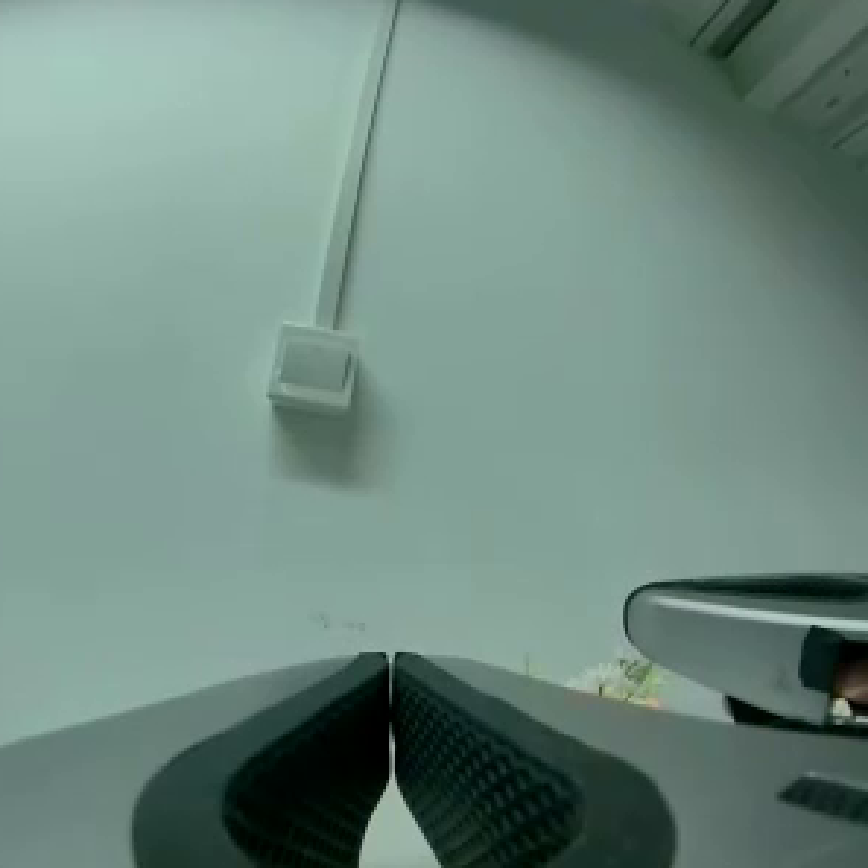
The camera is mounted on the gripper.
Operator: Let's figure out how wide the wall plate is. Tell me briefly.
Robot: 84 millimetres wide.
